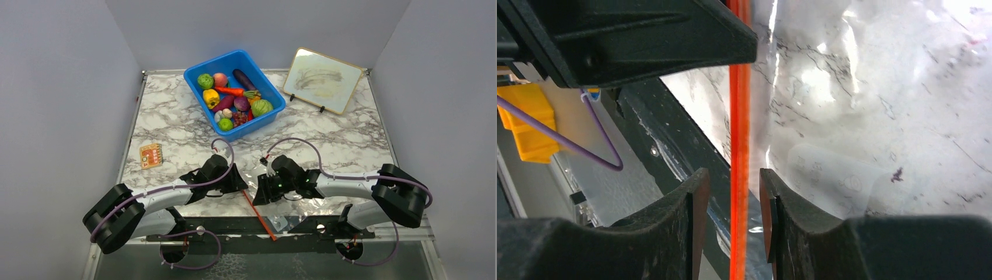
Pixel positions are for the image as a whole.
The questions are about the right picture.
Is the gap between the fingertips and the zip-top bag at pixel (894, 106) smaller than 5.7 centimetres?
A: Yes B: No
B

